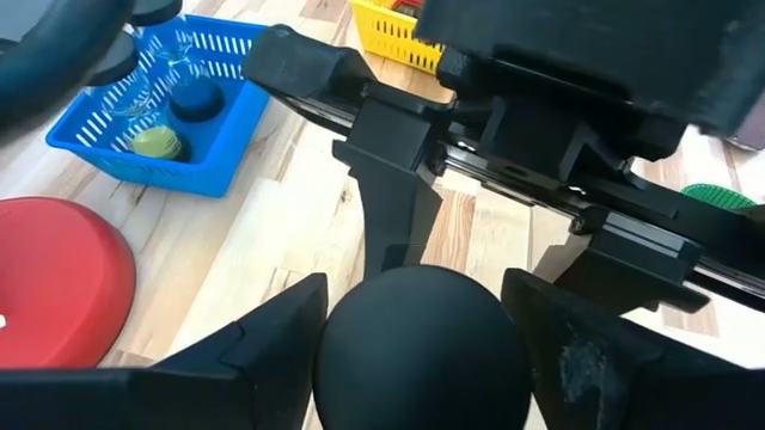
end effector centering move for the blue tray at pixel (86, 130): 22.1 cm left, 2.2 cm up.
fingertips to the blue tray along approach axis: 17.7 cm.
